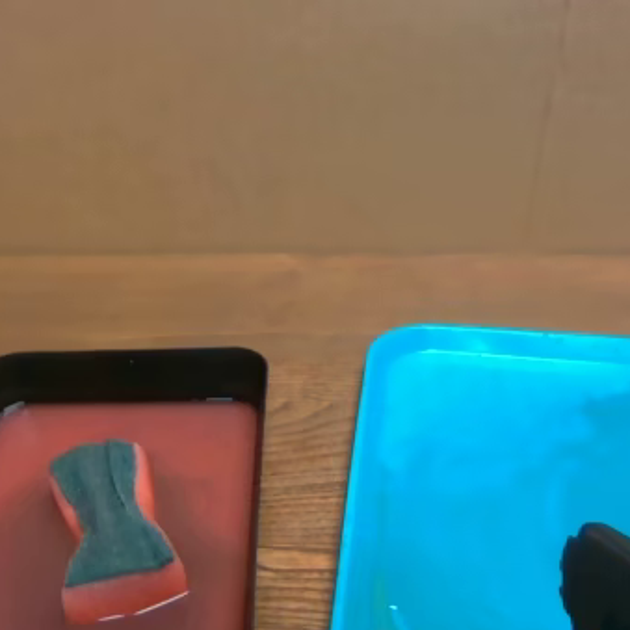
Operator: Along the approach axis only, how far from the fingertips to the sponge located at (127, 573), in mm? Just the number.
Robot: 115
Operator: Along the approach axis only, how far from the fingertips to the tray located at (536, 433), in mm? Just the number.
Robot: 225
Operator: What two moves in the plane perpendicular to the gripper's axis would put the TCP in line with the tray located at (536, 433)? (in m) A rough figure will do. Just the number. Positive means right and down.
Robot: (0.15, 0.14)
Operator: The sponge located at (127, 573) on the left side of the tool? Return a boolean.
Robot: true
